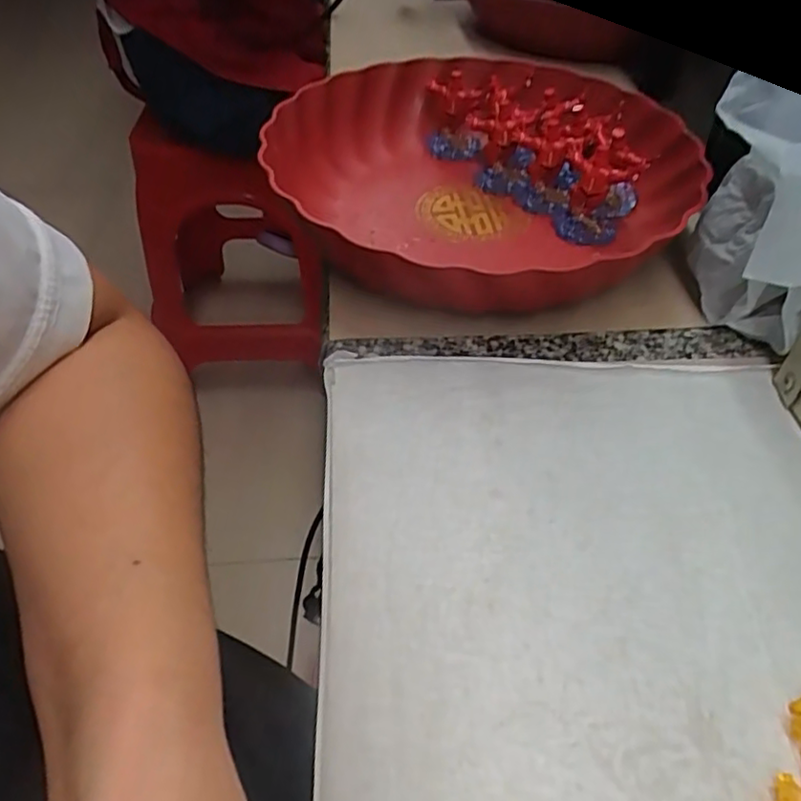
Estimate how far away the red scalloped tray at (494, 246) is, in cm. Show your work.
Edge pixels: (263, 167), (710, 170)
Actual size: about 26.4 cm
Apparent size = sqrt((710 - 263)^2 + (170 - 167)^2) = 447 px
Focal length: about 650 px
Depth = focal length * actual size / apparent size = 650 * 26.4 / 447 = 38.4 cm
